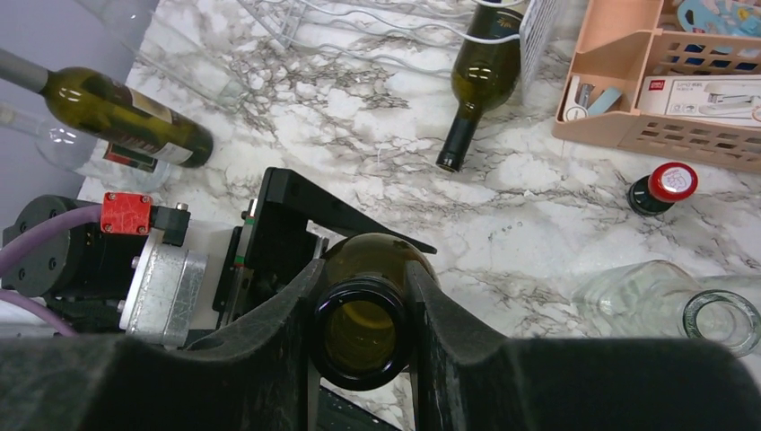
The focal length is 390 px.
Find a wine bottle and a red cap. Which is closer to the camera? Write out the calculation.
Wine bottle: at (96, 105), depth ≈ 45.0 cm
Red cap: at (672, 183), depth ≈ 34.1 cm
Compare the depths: 34.1 < 45.0
Closer to the camera: red cap
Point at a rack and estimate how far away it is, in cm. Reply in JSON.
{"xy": [405, 33], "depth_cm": 53.8}
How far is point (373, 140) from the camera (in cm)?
52.6
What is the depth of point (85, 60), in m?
0.680
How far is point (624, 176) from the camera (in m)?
0.422
